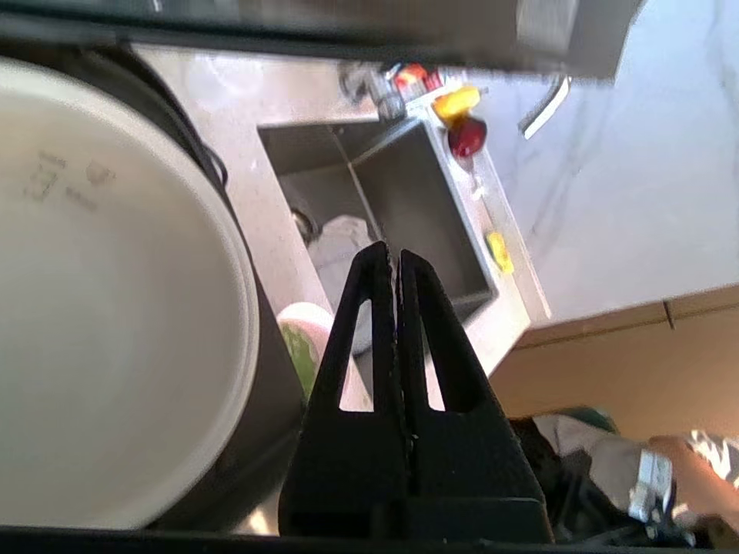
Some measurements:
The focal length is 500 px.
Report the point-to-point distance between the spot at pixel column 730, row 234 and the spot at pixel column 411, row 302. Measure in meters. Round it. 1.03 metres
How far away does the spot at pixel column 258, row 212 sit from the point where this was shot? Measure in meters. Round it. 0.61 metres
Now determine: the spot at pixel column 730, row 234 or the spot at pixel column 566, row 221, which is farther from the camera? the spot at pixel column 566, row 221
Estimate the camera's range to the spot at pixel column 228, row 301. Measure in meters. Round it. 0.34 metres
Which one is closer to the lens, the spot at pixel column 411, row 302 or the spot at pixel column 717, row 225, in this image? the spot at pixel column 411, row 302
